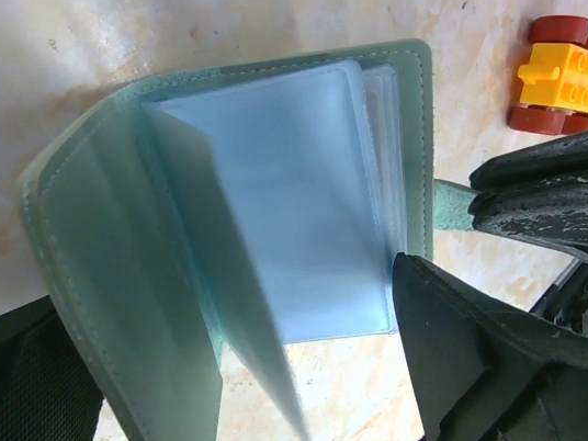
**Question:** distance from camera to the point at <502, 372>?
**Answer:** 8.4 cm

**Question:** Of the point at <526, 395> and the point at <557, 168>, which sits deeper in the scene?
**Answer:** the point at <557, 168>

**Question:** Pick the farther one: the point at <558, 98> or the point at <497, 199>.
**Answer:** the point at <558, 98>

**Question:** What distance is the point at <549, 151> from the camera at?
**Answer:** 11.9 cm

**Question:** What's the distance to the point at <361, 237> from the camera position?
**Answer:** 14.0 cm

